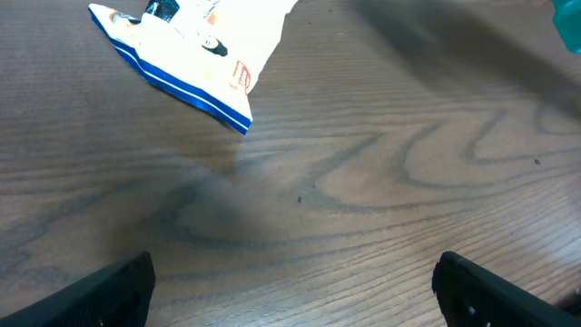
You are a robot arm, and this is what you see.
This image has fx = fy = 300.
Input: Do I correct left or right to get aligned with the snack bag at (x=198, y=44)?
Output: Pretty sure it's left.
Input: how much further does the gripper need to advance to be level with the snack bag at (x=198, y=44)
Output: Roughly 13.1 cm ahead of the tips.
